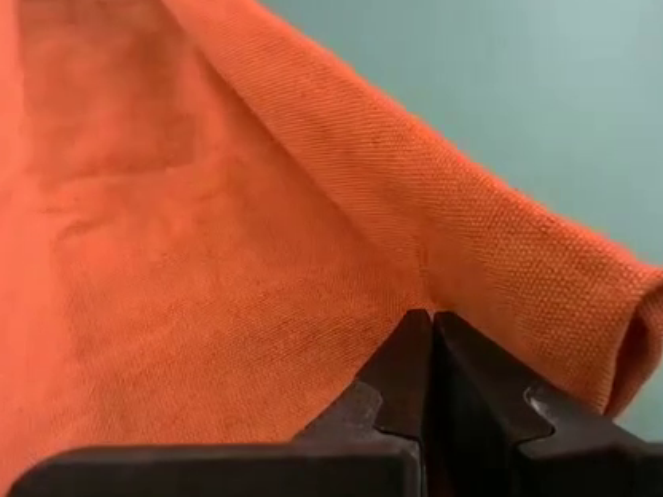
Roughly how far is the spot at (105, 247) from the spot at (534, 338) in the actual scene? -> 4.5 inches
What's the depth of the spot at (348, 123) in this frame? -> 5.1 inches
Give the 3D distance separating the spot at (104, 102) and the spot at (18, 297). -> 2.8 inches
